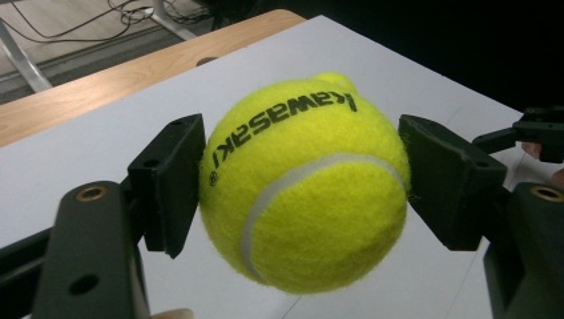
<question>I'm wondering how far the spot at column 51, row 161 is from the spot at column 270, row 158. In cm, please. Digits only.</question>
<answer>31.2</answer>
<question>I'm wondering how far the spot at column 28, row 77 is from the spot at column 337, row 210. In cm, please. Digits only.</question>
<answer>177.3</answer>
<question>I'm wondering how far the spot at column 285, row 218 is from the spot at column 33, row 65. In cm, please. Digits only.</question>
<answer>185.0</answer>
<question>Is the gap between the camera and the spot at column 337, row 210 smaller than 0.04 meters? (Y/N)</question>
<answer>N</answer>
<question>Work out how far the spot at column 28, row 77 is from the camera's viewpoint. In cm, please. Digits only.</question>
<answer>132.4</answer>
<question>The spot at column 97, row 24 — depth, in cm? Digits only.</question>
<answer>178.3</answer>
